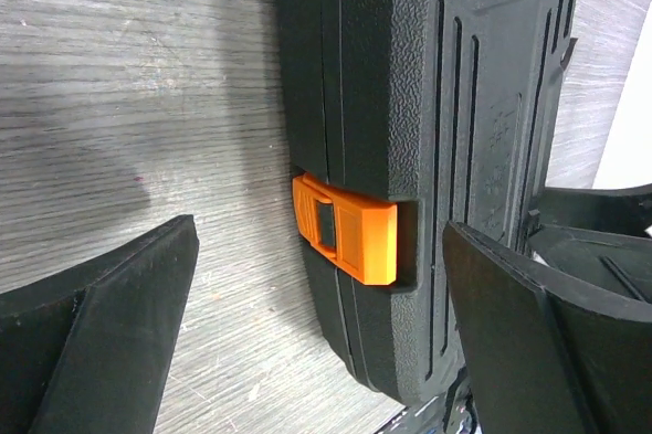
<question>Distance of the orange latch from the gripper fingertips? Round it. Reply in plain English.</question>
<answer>The orange latch lies roughly 1 inch from the fingertips.</answer>
